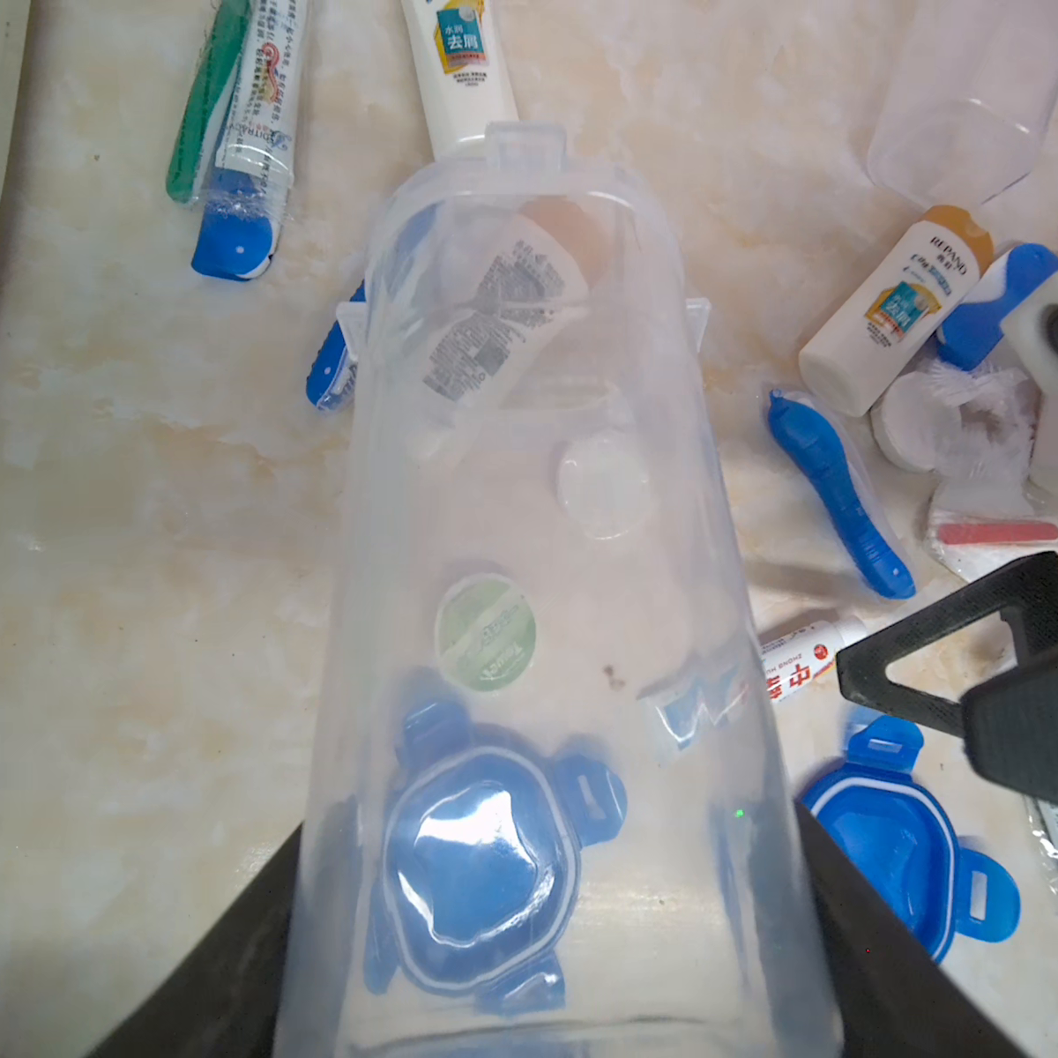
length estimate for the white bottle located at (878, 328): 12 centimeters
the white bottle located at (878, 328) grasp width: 4 centimeters
